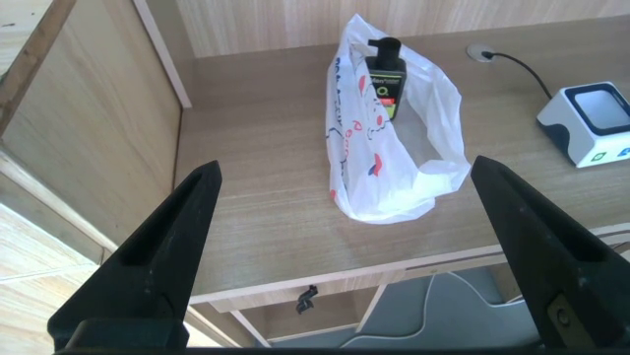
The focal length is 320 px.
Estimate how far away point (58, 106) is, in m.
0.246
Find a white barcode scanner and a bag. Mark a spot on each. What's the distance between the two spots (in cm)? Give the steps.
White barcode scanner: at (591, 123), depth ≈ 45.0 cm
Bag: at (394, 187), depth ≈ 32.4 cm
Gap across the image ≈ 32.4 cm
Depth gap = 45.0 - 32.4 = 12.6 cm
Distance = √(gap across the image² + depth gap²) = √(32.4² + 12.6²) = 34.8 cm
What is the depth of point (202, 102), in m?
0.562
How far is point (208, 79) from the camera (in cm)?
59.6
